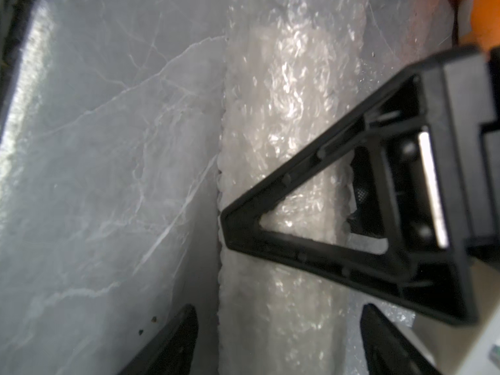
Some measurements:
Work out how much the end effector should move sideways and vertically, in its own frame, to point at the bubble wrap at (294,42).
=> The gripper should go 0.8 cm right and 9.8 cm up.
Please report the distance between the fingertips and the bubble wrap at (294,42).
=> About 10.8 cm from the bubble wrap at (294,42).
